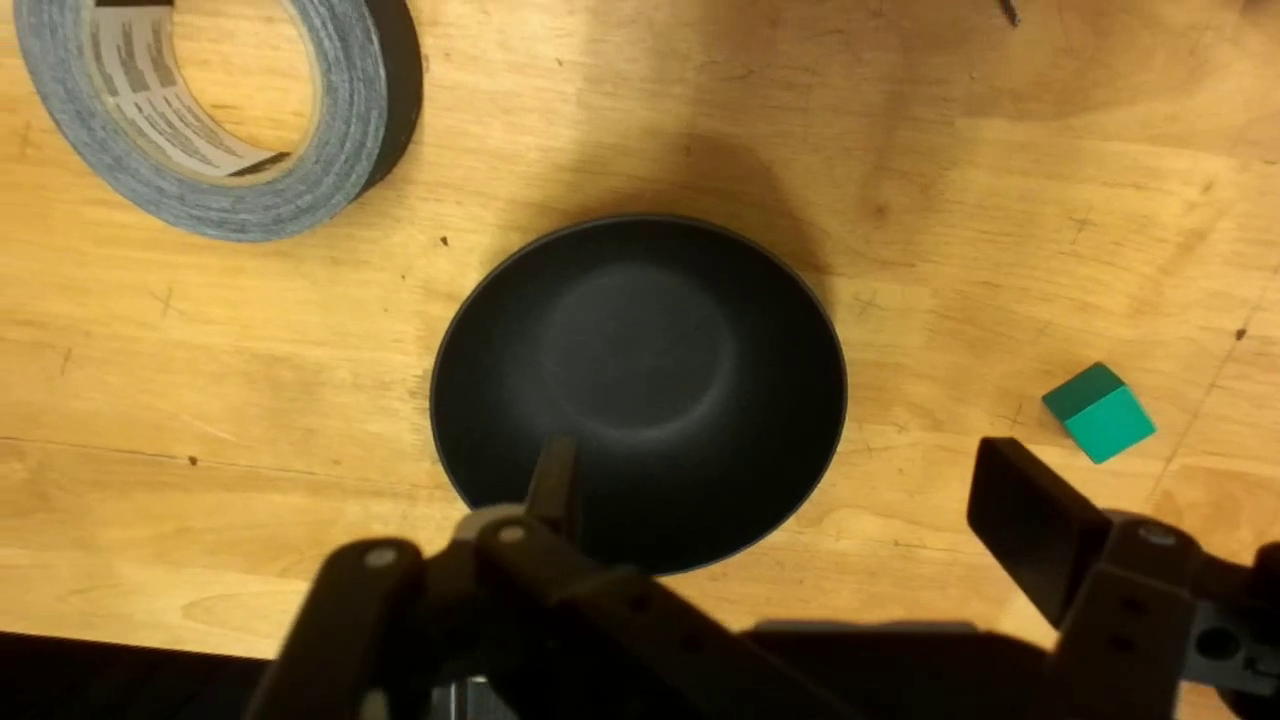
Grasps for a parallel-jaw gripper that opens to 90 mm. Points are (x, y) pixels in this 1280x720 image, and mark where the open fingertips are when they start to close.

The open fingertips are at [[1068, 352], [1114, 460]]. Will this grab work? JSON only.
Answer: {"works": true}

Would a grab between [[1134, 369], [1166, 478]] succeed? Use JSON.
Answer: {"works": false, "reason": "slips"}

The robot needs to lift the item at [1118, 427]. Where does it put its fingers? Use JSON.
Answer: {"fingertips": [[1042, 438], [1143, 376]]}

